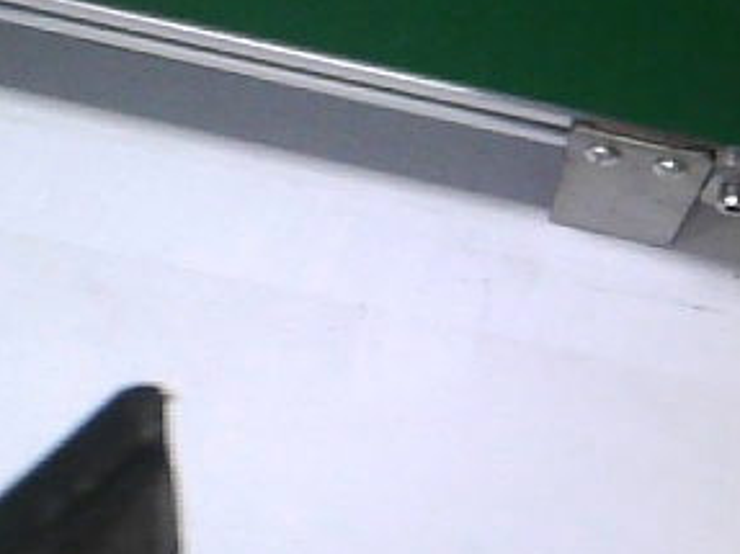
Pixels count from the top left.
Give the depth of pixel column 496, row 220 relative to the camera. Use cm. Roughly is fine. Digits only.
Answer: 35
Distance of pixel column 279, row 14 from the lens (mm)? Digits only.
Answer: 288
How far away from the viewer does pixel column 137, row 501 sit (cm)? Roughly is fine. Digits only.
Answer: 10
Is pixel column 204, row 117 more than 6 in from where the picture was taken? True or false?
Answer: True
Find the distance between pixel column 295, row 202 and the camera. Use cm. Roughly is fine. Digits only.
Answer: 35
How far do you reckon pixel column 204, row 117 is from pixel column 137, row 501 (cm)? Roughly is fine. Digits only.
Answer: 26
